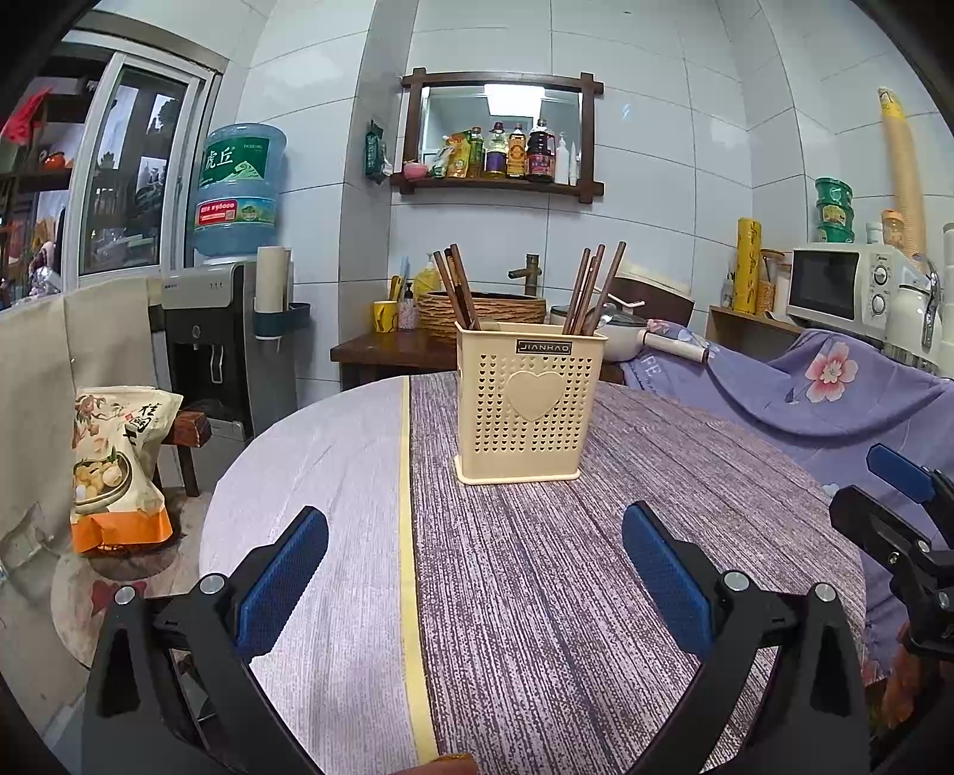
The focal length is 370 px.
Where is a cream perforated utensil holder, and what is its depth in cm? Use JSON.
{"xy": [528, 380], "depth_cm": 33.1}
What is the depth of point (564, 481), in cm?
37.3
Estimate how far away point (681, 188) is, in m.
1.07
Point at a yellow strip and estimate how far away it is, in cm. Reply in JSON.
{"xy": [409, 636], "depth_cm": 18.7}
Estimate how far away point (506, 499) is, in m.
0.34
